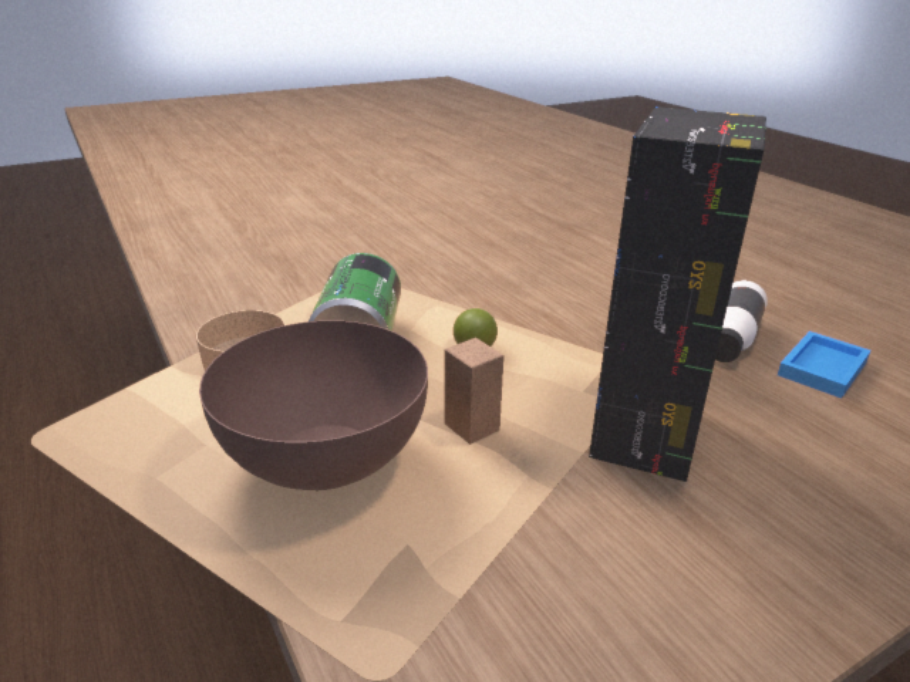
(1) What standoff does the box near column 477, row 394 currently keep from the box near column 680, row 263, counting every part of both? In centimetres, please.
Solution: 7.4 cm
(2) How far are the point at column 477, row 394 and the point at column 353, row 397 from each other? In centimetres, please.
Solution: 10.7 cm
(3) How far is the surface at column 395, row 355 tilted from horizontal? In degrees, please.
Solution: 80 degrees
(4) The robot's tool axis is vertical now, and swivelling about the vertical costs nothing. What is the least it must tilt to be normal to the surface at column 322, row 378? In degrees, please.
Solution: 55 degrees
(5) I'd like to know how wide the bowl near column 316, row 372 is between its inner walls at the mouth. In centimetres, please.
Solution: 15.5 cm
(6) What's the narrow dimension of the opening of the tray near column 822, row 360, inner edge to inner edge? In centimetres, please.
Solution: 4.4 cm
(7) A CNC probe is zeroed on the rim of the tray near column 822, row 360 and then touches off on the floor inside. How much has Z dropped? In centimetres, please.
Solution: 0.8 cm
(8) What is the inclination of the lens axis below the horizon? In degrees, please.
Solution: 30 degrees
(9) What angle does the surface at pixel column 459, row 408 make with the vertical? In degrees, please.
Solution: 0 degrees
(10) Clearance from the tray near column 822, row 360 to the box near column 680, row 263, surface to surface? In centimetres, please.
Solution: 11.2 cm
